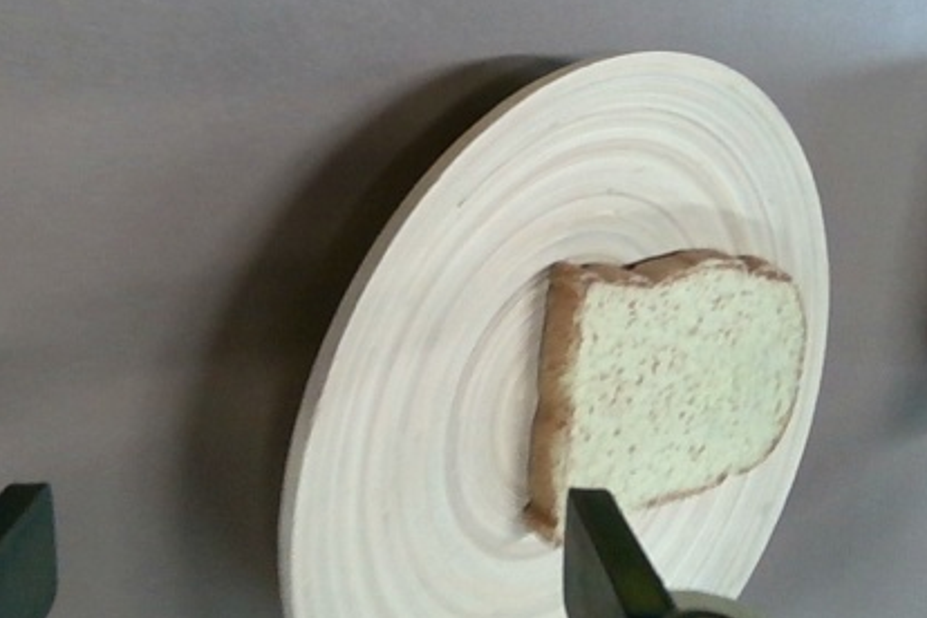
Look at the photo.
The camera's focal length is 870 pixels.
Determine whether the plate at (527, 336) is within 400 mm of the end-effector fingertips.
A. Yes B. No
A. Yes
Camera view: the toast left or right of the gripper?
A. left B. right
B. right
How far should I advance the hand so its fingertips are level with the toast?
A. 203 mm B. 136 mm C. 304 mm D. 454 mm
A. 203 mm
